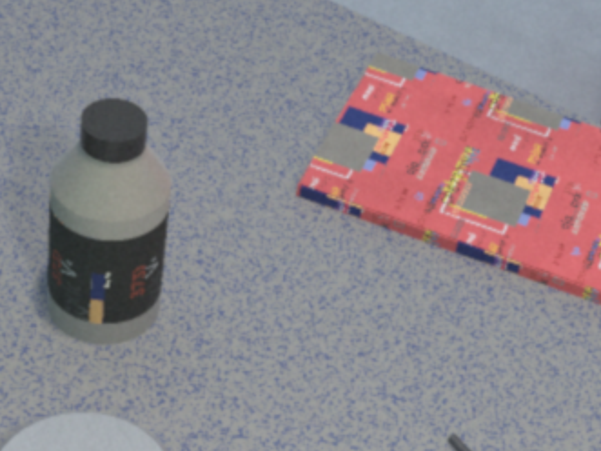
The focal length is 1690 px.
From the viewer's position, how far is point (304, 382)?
2.708 ft

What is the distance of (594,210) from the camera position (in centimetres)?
92.7

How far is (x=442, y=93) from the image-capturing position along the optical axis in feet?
3.230

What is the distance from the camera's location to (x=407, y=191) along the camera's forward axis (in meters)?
0.920

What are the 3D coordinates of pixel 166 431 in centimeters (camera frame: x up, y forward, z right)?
(-9.6, 79.4, -6.3)

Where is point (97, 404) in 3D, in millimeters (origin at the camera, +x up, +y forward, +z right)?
(-84, 801, -95)

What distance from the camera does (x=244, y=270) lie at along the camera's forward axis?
0.876 metres

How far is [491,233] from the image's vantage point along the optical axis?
0.904 m

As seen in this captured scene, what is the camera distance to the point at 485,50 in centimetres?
259.2

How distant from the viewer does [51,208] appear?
789mm

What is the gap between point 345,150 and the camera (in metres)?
0.938
